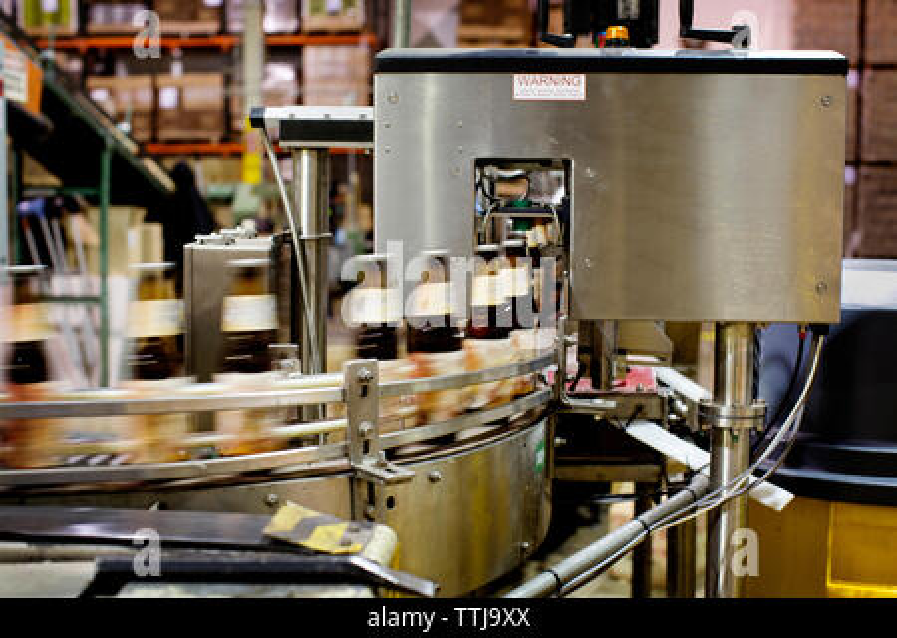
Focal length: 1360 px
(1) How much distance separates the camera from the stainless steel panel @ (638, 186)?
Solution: roughly 153 cm
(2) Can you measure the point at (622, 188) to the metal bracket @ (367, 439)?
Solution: roughly 40 cm
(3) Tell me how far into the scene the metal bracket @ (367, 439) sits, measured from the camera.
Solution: roughly 148 cm
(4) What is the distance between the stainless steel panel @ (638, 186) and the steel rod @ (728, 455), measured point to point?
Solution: roughly 36 cm
